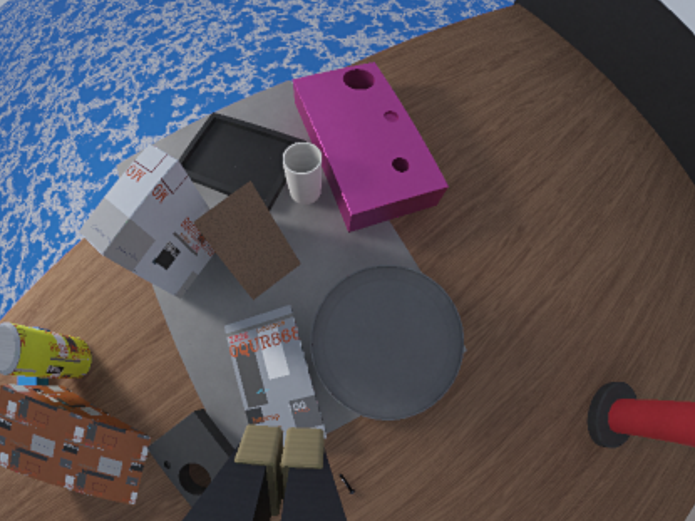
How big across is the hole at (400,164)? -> about 2.0 cm
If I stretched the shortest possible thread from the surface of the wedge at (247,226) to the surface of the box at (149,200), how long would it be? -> about 0.5 cm
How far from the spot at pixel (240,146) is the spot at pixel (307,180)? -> about 14.1 cm
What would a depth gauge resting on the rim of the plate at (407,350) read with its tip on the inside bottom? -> about 1.0 cm
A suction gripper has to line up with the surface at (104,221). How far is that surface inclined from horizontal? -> about 0°
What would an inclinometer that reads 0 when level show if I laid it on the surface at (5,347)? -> about 1°
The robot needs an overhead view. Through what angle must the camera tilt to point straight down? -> about 18°
